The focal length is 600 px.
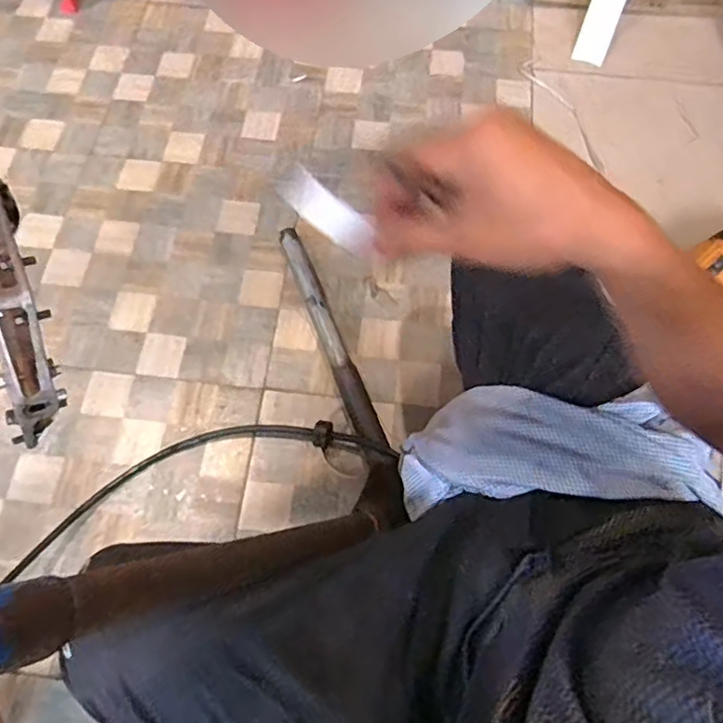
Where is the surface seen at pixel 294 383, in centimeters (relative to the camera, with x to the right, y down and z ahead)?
(-10.0, 2.9, 91.2)

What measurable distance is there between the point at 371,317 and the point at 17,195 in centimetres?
64.0

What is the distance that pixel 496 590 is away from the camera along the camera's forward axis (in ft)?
1.726

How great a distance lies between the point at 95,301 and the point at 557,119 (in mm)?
857

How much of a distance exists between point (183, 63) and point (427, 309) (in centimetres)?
69.5

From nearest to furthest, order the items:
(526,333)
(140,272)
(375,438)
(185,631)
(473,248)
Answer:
(473,248) → (185,631) → (526,333) → (375,438) → (140,272)

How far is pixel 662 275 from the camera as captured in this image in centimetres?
31.2

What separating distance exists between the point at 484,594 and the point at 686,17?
120.2 cm

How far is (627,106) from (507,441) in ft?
2.628

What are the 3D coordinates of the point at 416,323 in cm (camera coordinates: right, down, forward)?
(8.6, -6.1, 93.1)

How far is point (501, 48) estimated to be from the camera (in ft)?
3.694

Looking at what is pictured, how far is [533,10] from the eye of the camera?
1.139 meters

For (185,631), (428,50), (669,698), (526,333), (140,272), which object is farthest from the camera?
(428,50)

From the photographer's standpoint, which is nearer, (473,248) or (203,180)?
(473,248)

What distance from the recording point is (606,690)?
271 mm

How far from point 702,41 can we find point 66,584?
1.372 m

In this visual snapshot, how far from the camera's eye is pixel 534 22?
113.5 cm

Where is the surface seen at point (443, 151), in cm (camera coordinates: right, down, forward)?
(3.9, -10.2, 28.1)

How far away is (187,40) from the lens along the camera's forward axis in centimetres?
113.5

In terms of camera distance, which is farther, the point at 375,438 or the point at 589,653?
the point at 375,438

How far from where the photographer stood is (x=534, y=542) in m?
0.534

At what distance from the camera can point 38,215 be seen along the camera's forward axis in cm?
100.1

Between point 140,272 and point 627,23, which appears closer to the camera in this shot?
point 140,272
